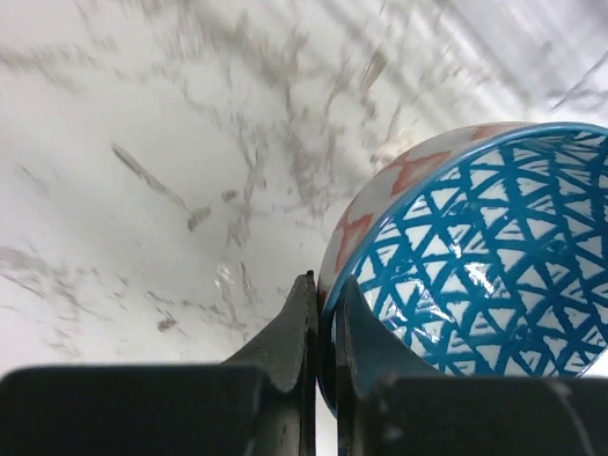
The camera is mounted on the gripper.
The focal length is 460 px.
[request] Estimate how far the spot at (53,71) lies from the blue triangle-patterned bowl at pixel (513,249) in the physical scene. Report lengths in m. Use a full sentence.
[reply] The vector from the blue triangle-patterned bowl at pixel (513,249) to the spot at (53,71) has a length of 0.241 m.
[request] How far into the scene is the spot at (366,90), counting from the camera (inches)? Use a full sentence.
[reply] Along the camera's viewing axis, the spot at (366,90) is 10.0 in out.
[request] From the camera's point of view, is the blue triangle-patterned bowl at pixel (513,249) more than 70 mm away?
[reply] yes
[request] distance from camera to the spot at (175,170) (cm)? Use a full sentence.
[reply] The camera sees the spot at (175,170) at a depth of 25.1 cm.
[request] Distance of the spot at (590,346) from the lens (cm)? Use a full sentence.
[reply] The camera sees the spot at (590,346) at a depth of 16.1 cm.
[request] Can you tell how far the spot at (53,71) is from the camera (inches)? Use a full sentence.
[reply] The spot at (53,71) appears at a camera distance of 9.5 in.
